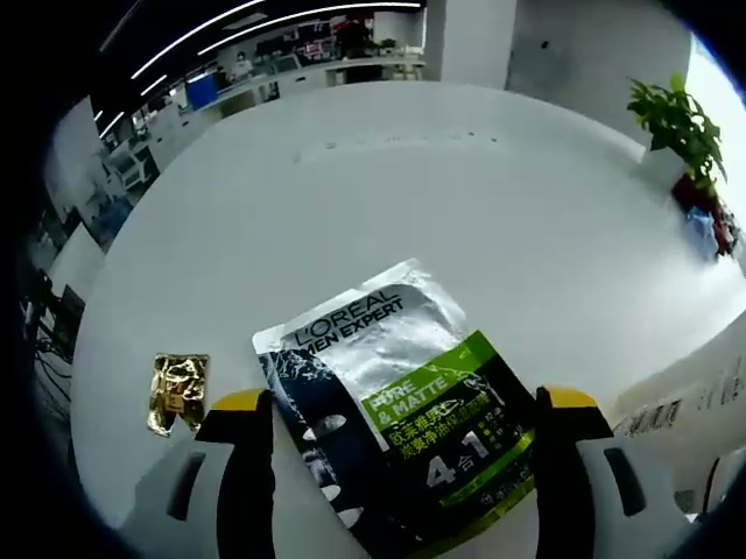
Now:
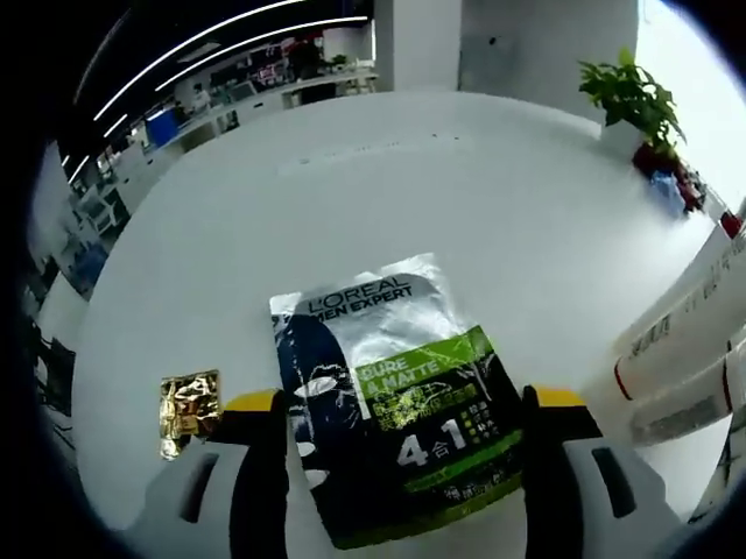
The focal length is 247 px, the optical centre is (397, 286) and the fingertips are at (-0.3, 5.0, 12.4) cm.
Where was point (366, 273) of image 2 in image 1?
[351, 290]
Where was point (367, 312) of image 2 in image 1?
[360, 336]
